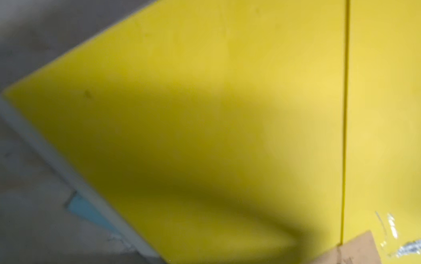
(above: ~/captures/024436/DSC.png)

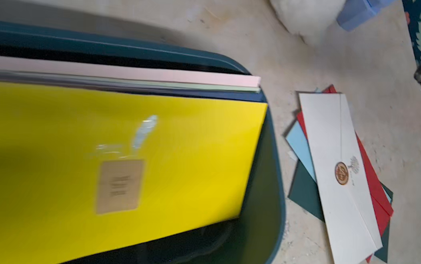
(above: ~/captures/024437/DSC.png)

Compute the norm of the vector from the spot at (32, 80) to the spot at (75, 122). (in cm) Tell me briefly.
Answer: Estimated: 2.7 centimeters.
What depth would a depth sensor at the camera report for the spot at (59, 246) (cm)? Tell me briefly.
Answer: About 17.7 centimeters.
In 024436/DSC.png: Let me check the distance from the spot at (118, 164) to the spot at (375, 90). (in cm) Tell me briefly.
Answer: approx 8.1 centimeters
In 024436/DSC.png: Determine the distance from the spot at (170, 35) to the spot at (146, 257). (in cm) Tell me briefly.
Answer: Around 6.8 centimeters, point to point.
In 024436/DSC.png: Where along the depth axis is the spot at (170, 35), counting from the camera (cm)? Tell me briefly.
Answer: Approximately 7.4 centimeters.
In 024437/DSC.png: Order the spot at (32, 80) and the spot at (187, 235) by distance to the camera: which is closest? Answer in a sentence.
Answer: The closer one is the spot at (32, 80).
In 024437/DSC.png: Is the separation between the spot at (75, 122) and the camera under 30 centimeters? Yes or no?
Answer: Yes
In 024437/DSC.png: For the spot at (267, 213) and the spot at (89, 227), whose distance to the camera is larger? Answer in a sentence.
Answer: I'd go with the spot at (267, 213).
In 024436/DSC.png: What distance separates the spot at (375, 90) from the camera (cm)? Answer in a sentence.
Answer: It's about 7.7 centimeters away.
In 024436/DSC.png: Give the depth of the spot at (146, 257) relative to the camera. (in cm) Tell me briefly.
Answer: About 9.7 centimeters.
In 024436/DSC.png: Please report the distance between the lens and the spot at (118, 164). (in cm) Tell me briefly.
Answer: Estimated at 8.5 centimeters.
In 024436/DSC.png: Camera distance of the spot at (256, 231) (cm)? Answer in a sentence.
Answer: The depth is 9.3 centimeters.
